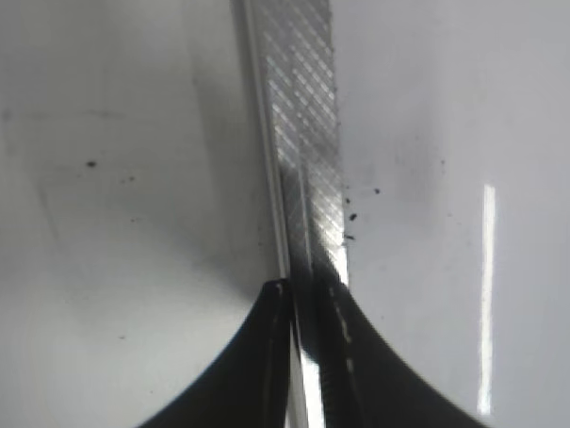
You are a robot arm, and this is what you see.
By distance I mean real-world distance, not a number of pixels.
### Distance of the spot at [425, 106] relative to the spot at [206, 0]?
5.4 centimetres

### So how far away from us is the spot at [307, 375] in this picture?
12.3 centimetres

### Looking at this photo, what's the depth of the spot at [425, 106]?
10.8 centimetres

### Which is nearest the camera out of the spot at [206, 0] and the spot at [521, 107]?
the spot at [206, 0]

